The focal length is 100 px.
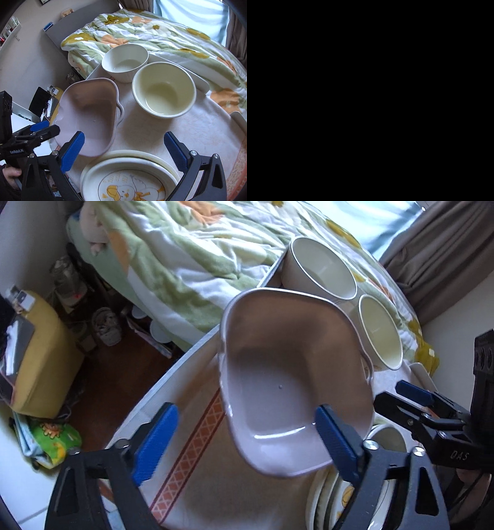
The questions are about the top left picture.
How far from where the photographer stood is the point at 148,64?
0.165 metres

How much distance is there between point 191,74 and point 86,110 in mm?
259

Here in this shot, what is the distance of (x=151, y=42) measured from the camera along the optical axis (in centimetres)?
57.0

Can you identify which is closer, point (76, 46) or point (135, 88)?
point (135, 88)

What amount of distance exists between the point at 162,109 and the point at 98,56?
0.511 meters

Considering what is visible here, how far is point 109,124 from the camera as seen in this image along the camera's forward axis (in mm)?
186

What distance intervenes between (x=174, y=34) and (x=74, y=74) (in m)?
1.147

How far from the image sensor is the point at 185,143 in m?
0.141

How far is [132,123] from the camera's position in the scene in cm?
18.5

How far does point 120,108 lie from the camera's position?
0.138 meters

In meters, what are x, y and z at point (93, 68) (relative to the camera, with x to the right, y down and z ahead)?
(-0.180, -0.198, 0.539)

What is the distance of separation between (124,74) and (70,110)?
150mm

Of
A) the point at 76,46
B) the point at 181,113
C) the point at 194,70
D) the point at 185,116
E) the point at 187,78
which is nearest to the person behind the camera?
the point at 181,113

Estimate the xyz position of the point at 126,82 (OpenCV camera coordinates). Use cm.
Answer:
(0.7, -4.3, 22.5)

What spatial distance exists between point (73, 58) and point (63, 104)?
0.531 metres

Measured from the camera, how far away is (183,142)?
144mm

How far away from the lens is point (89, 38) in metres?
0.651

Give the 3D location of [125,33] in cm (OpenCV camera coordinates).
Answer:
(1.6, -59.3, 68.4)

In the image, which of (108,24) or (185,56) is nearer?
(185,56)

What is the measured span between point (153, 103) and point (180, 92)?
6.1 cm

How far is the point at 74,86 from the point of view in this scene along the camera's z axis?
0.189 metres

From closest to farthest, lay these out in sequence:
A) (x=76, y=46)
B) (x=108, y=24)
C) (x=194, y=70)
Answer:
(x=194, y=70)
(x=76, y=46)
(x=108, y=24)

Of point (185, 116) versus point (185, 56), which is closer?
point (185, 116)
